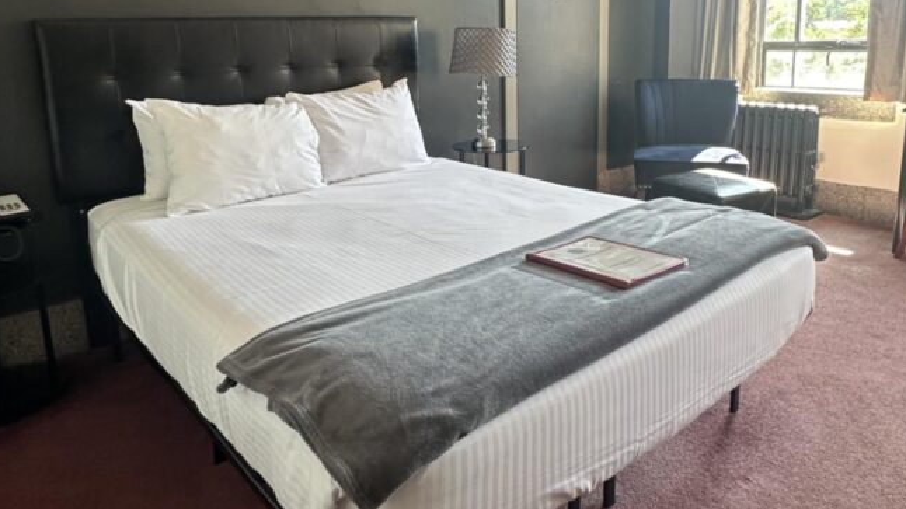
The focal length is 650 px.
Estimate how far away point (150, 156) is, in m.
2.51
